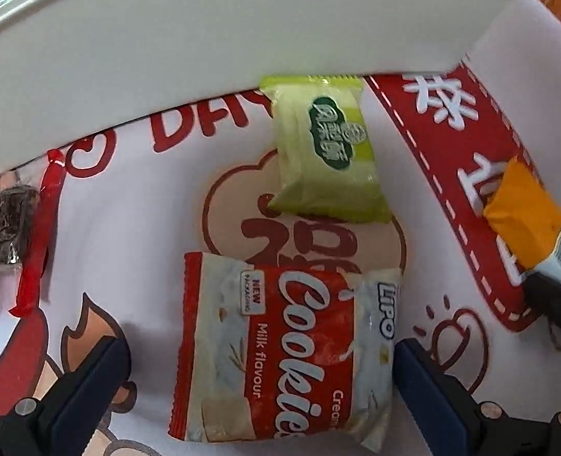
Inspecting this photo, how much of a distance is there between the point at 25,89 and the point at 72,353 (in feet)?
0.36

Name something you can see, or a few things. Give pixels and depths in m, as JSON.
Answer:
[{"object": "cookie packet", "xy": [283, 350], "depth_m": 0.095}]

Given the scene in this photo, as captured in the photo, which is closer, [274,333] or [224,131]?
[274,333]

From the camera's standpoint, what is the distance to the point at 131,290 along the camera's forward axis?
0.11m

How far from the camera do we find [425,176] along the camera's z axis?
139 millimetres

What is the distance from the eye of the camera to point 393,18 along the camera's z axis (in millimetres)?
114

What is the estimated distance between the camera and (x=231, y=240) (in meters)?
0.12

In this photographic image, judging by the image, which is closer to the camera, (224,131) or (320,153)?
(320,153)

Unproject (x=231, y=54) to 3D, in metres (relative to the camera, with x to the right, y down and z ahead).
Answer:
(-0.019, -0.072, 0.117)

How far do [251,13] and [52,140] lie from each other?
4.23 inches

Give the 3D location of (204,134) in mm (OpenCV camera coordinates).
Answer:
(-34, -43, 137)

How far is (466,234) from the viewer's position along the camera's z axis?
0.13m

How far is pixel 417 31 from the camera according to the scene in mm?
123

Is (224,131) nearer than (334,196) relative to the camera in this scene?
No

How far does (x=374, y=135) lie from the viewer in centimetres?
14.4

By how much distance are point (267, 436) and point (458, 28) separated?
200mm

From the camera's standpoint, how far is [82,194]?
124 mm

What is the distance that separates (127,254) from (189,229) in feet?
0.09
